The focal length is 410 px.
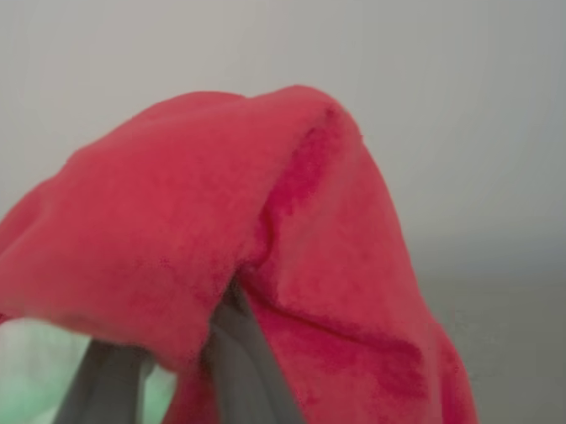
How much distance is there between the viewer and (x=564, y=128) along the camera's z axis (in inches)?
20.75

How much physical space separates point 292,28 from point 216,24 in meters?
0.078

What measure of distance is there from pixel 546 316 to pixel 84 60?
60.1cm

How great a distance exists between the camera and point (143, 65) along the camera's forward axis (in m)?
0.440

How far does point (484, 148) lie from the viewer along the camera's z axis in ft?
1.779

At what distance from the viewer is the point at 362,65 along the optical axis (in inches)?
17.98

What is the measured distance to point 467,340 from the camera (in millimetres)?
501

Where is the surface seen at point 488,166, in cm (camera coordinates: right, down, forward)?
(24.4, -5.7, 56.3)

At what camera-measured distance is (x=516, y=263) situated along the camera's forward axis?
691 mm

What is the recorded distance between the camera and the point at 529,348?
0.502m

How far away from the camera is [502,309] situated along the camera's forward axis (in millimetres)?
540

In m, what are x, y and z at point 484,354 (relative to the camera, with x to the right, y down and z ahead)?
(0.204, 0.148, 0.490)

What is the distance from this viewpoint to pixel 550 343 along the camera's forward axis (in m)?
0.509

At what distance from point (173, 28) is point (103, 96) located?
0.412ft

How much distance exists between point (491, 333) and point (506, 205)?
184 millimetres

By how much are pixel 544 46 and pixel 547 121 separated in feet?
0.313

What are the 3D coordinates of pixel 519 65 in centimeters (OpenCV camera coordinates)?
(23.7, -15.0, 46.8)

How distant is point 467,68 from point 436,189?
0.555 feet
